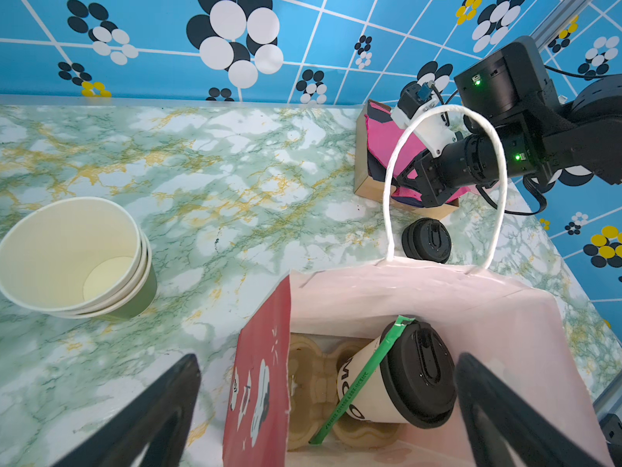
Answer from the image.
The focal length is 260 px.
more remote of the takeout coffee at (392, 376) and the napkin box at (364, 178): the napkin box
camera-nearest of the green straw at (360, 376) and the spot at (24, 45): the green straw at (360, 376)
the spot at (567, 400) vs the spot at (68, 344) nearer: the spot at (567, 400)
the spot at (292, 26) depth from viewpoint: 0.44 meters
